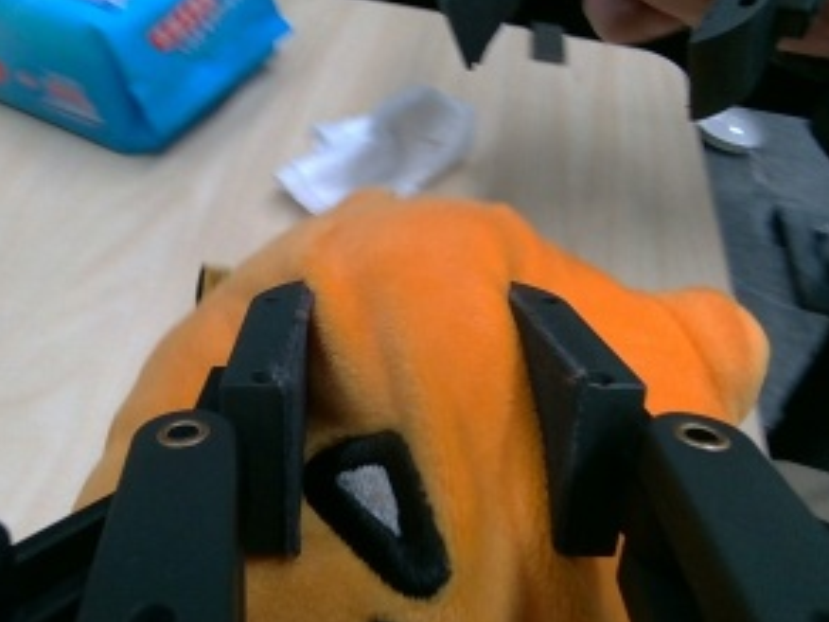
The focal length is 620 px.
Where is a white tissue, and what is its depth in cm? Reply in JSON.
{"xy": [387, 149], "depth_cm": 26.3}
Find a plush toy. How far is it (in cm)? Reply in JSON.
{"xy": [427, 555], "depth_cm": 8.2}
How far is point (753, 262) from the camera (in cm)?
119.0
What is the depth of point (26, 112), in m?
0.291
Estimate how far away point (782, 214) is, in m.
1.273
